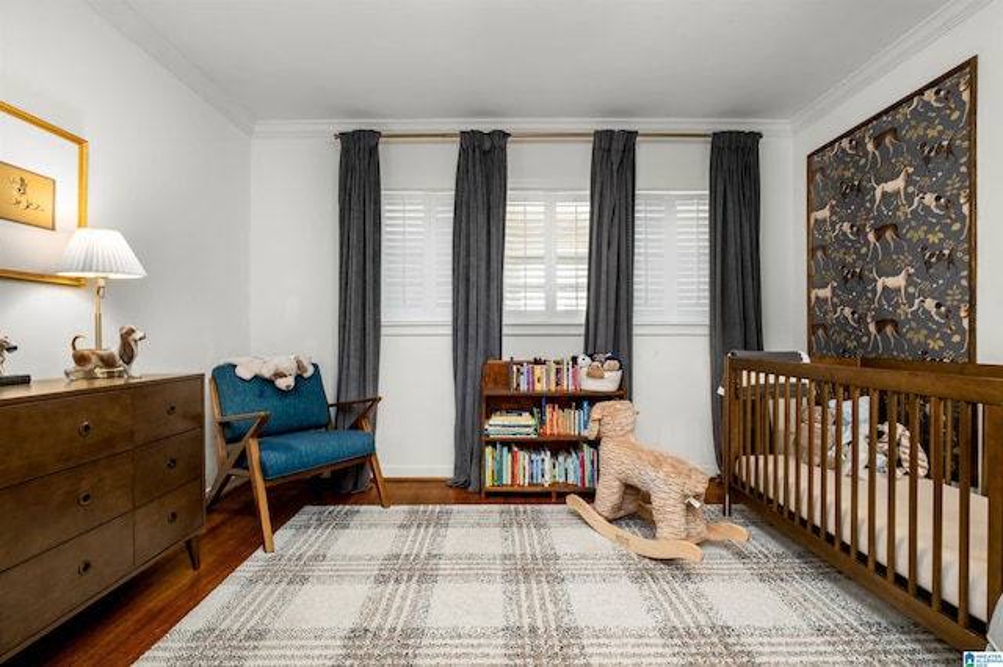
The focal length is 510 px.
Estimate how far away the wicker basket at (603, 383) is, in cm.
310.4
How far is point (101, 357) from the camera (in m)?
1.897
